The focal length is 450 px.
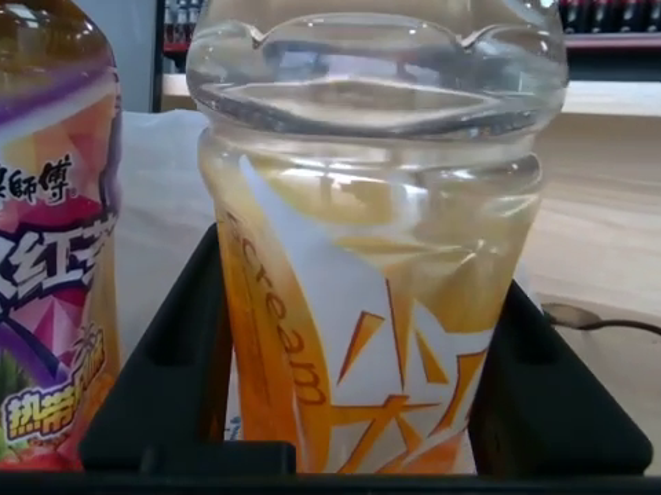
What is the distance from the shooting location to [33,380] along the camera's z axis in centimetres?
12.6

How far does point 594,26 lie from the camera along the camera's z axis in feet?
4.868

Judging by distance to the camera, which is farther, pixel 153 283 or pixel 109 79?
pixel 153 283

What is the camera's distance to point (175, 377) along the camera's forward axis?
0.076 m

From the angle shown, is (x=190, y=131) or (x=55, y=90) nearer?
(x=55, y=90)

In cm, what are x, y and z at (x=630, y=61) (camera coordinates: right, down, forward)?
(99.7, -62.4, 153.9)

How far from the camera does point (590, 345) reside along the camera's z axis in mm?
344

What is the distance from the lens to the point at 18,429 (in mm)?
128

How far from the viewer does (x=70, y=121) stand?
0.112m

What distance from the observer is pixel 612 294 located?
0.404 metres

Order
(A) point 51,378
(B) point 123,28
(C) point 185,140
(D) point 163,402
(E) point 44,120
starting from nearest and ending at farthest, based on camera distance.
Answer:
(D) point 163,402, (E) point 44,120, (A) point 51,378, (C) point 185,140, (B) point 123,28

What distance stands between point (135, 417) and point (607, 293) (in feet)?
1.424

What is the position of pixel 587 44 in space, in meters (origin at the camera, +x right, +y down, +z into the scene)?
(0.829, -0.659, 1.486)

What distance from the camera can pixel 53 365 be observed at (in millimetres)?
127

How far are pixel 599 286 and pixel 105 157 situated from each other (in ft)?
1.364

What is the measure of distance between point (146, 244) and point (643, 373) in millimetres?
332

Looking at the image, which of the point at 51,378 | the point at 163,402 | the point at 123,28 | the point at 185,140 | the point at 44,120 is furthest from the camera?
the point at 123,28

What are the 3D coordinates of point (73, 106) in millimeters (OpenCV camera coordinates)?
(-67, -37, 112)

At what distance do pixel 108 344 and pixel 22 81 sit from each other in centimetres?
8.4

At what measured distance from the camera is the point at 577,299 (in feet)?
1.361

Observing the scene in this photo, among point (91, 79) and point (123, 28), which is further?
point (123, 28)

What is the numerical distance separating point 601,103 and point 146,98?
1.130 ft

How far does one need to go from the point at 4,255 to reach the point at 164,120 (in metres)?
0.128
